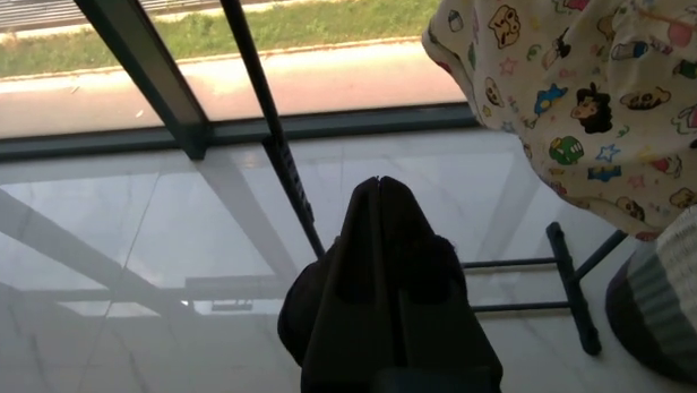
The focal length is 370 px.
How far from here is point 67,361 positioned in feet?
3.881

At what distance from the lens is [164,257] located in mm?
1306

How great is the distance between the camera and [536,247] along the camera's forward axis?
117.3 centimetres

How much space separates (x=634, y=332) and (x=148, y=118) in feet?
5.789

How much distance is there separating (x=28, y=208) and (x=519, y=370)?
1863 mm

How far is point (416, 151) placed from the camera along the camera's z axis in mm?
1387

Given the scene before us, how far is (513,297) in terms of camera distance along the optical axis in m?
1.117

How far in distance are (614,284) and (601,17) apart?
2.886ft

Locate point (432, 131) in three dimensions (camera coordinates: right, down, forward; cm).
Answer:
(32.2, -24.6, 141.3)

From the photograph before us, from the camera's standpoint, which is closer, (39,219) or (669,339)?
(669,339)

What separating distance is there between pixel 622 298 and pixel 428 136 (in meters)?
0.787

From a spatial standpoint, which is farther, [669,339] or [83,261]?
[83,261]

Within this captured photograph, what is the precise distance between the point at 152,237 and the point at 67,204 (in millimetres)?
428

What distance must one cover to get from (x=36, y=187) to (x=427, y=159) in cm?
158.4

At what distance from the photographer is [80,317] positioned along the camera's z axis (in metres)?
1.246

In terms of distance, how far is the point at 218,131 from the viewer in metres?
1.445

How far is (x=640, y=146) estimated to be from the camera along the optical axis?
486 mm

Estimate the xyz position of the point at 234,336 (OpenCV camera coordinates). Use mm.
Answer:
(-362, 447, 1170)

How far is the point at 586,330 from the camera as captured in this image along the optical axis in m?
1.036

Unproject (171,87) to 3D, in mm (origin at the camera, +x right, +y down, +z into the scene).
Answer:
(-584, -359, 1215)
